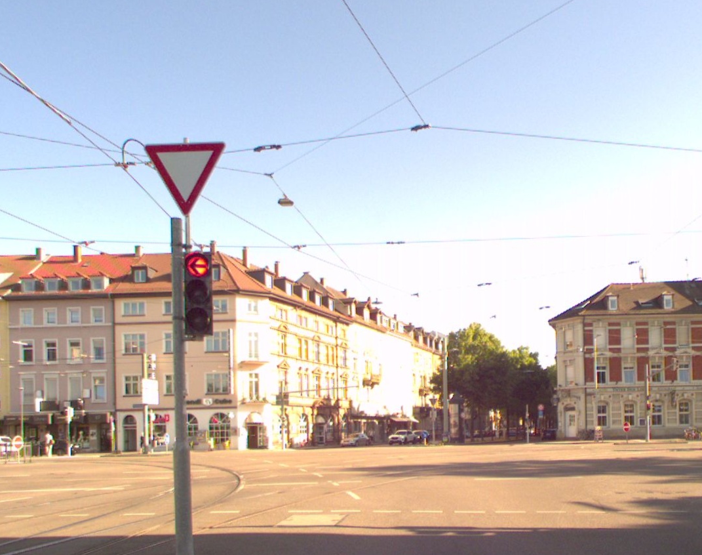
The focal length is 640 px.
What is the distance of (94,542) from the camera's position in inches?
320

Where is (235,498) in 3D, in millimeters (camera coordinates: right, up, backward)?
(-2340, -4444, -12759)

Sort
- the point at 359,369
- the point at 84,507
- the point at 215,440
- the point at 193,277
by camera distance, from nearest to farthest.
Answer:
the point at 193,277 → the point at 84,507 → the point at 215,440 → the point at 359,369

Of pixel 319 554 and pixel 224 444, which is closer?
pixel 319 554

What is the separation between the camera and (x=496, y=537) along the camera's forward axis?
764 cm

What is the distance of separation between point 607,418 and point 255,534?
52.7m

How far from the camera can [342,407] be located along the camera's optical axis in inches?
2892

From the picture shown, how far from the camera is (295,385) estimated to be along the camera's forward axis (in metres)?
64.7

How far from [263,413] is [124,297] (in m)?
16.2

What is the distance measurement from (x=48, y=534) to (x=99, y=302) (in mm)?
56790

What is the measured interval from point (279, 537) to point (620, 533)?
458 centimetres

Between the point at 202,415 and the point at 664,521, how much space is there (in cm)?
5427

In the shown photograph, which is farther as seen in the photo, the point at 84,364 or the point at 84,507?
the point at 84,364

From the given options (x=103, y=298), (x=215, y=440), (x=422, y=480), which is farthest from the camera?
(x=103, y=298)

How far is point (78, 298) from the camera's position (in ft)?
206

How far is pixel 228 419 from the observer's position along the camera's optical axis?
63683mm

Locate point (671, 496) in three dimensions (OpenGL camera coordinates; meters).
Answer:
(6.33, -4.14, -11.31)

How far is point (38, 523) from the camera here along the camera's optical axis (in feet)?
33.0

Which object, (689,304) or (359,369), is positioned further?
(359,369)

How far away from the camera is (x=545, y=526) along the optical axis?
832cm

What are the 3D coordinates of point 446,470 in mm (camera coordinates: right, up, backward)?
(2919, -5759, -18550)

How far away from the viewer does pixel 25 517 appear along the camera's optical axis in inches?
424

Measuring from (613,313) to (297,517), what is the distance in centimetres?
5179
